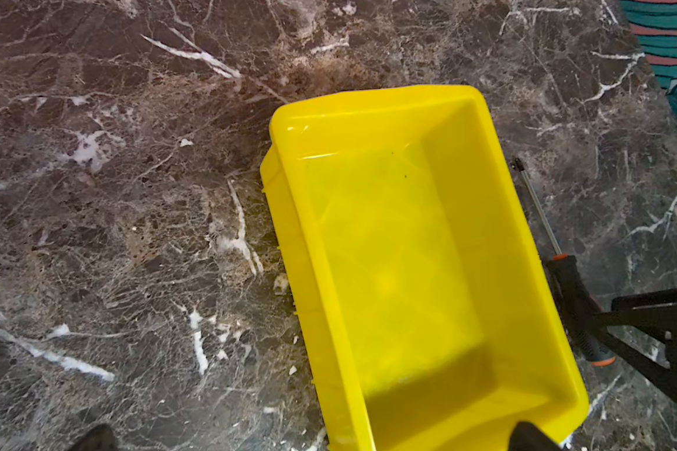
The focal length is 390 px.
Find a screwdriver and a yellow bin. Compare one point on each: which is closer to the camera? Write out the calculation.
Screwdriver: at (576, 305), depth ≈ 36.9 cm
Yellow bin: at (432, 329), depth ≈ 33.1 cm
Depths: 33.1 < 36.9
Answer: yellow bin
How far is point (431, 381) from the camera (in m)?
0.321
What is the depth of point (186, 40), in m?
0.320
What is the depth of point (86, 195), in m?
0.268
